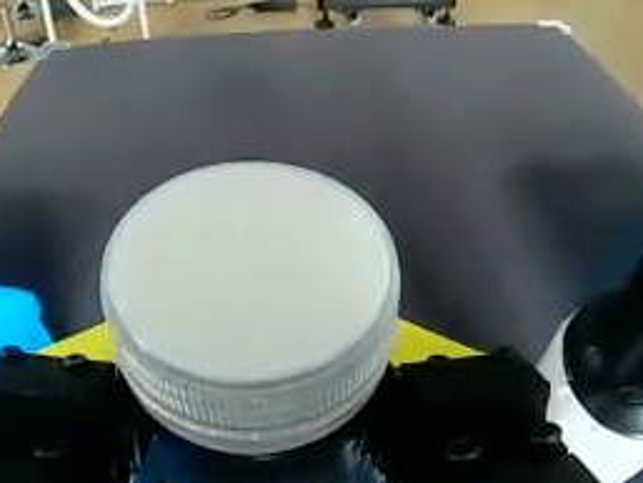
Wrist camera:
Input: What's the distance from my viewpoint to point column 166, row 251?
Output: The depth is 76 mm.
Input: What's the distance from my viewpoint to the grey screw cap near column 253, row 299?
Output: The depth is 73 mm.
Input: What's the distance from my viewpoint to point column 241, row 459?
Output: The depth is 81 mm.
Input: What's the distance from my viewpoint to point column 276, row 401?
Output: The depth is 69 mm.
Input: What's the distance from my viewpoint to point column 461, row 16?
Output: The depth is 2413 mm.
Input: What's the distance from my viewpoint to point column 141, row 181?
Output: The depth is 405 mm.
